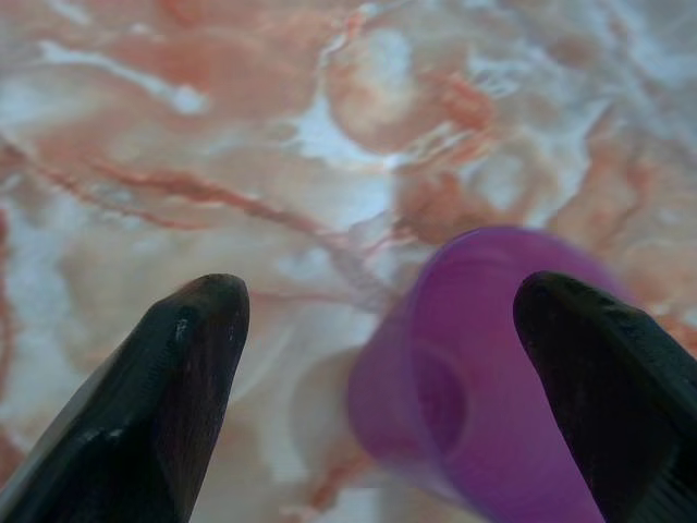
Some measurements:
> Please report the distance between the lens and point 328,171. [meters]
Around 0.215m.
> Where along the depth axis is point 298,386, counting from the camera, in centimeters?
16.6cm.
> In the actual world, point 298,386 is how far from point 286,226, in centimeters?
approx 6.9cm
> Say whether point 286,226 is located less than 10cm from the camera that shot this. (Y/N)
N
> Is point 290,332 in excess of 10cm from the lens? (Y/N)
Y
